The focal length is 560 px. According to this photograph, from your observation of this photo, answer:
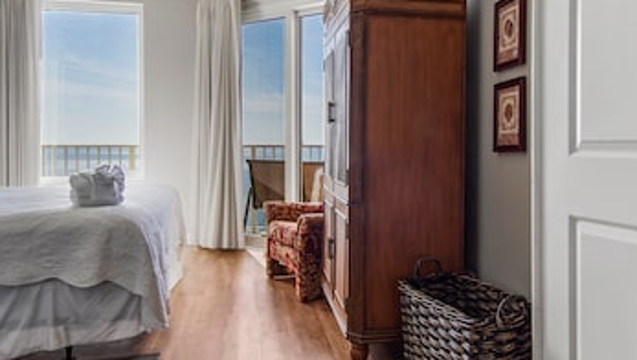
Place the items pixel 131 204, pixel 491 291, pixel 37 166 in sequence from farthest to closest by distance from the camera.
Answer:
pixel 37 166, pixel 131 204, pixel 491 291

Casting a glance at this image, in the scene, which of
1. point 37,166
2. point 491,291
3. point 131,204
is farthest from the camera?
point 37,166

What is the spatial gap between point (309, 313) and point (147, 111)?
2962 millimetres

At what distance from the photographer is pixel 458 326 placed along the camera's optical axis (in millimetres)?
1949

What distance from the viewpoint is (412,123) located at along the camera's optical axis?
2466 mm

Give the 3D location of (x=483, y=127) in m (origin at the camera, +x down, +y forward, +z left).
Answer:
(-0.25, 2.60, -0.79)

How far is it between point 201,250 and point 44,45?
2.43 metres

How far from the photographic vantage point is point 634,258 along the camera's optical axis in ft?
4.55

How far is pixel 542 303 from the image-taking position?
68.0 inches

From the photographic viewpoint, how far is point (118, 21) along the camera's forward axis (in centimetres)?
551

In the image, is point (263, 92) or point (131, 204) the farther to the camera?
point (263, 92)

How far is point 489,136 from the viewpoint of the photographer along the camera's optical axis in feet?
8.34

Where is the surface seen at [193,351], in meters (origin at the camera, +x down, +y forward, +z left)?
(0.83, 2.83, 0.60)

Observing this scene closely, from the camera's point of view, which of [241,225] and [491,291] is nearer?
[491,291]

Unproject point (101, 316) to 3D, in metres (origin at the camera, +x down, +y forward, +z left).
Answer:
(0.62, 2.70, 0.98)

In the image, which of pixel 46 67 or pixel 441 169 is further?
pixel 46 67

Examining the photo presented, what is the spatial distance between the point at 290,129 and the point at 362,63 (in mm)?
2781

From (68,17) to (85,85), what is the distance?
65 cm

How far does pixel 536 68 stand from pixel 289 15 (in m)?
3.68

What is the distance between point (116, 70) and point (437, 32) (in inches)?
157

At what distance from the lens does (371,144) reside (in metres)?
2.45

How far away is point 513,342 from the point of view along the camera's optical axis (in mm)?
1927

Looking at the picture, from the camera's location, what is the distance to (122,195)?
299cm
